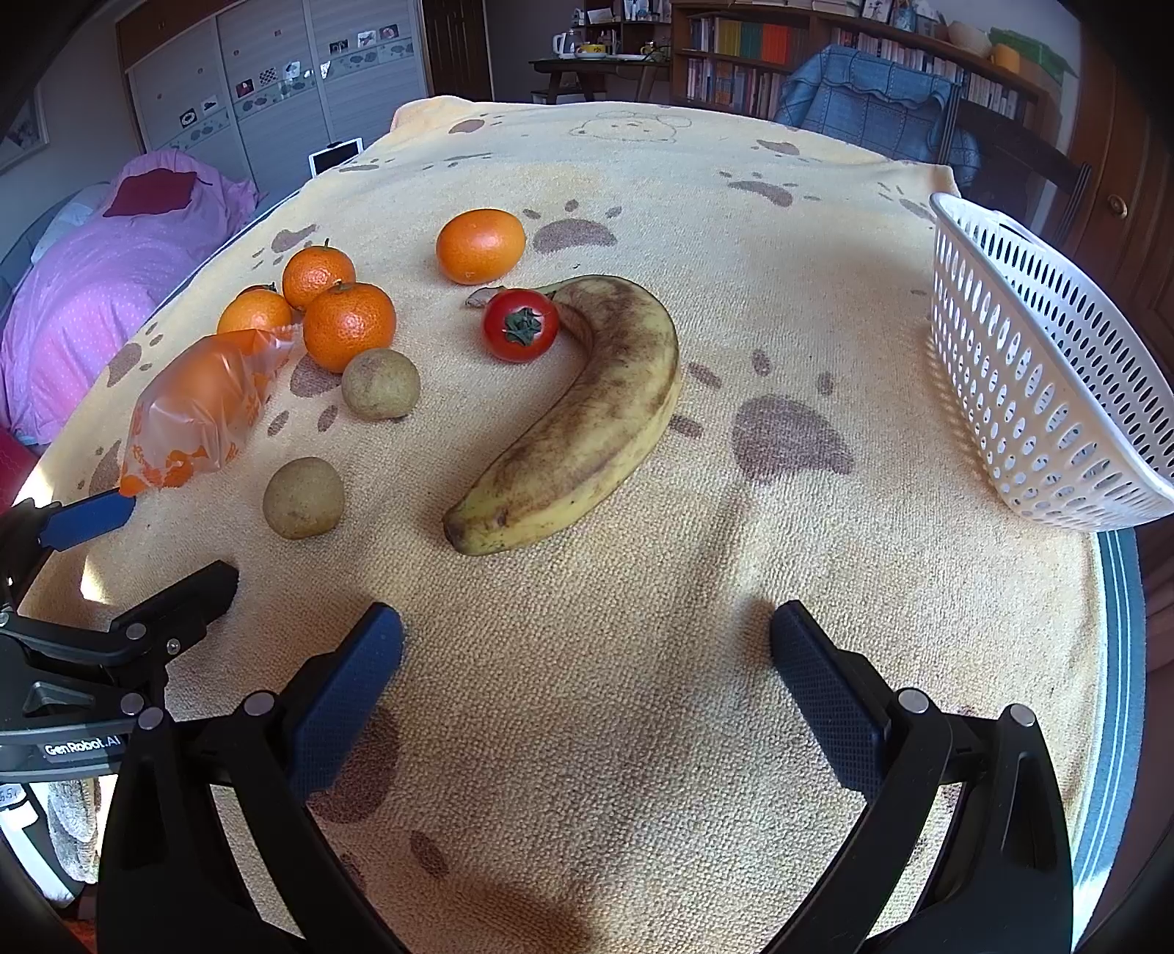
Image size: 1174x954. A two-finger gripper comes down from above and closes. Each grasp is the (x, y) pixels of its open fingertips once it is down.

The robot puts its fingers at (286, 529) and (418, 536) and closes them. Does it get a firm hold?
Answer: No

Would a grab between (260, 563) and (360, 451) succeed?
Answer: Yes

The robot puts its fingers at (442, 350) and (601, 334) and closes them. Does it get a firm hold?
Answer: No

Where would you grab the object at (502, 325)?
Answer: [[458, 329], [559, 385]]

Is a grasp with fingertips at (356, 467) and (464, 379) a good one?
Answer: No

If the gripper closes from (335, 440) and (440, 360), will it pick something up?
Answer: Yes

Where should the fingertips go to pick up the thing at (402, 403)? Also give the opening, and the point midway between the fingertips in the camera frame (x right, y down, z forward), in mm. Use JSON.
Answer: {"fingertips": [[327, 433], [447, 367]], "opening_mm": 50, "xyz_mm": [-70, -29, 149]}

